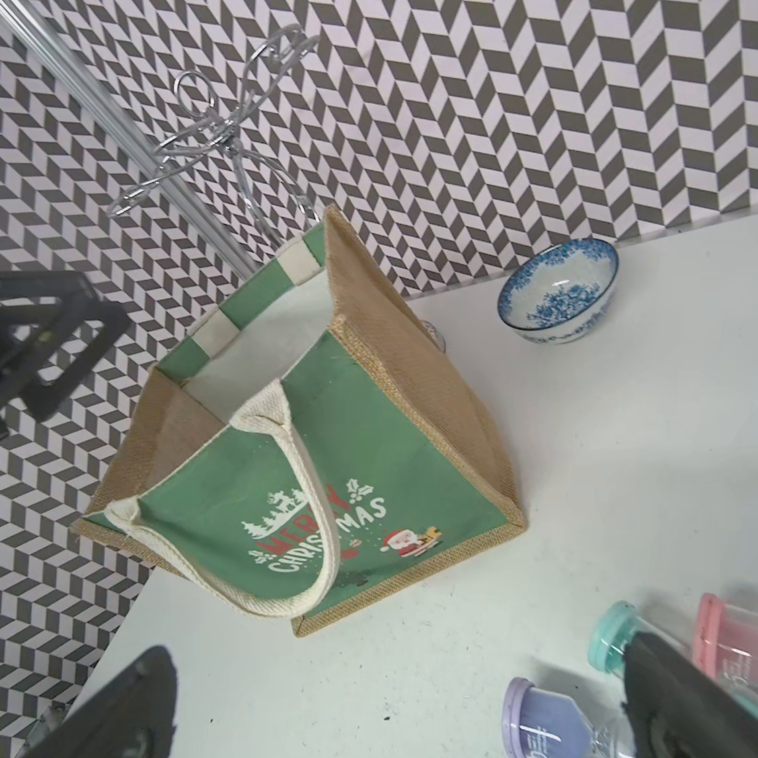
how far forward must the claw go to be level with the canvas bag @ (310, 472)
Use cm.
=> ~16.4 centimetres.
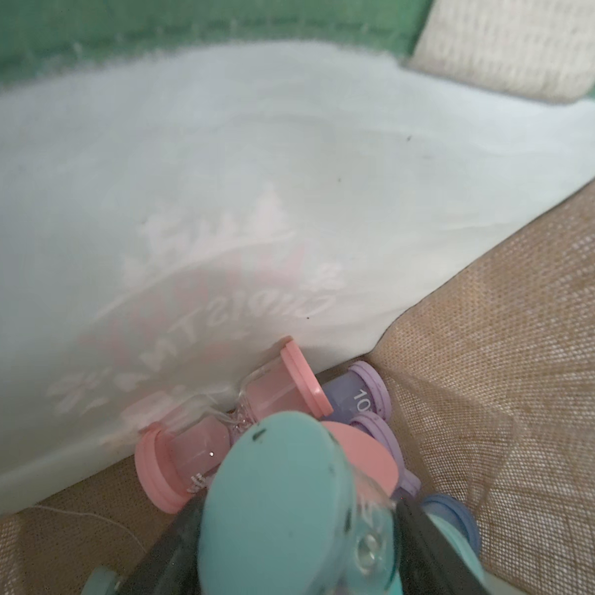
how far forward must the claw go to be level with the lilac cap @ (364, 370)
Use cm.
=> ~11.6 centimetres.
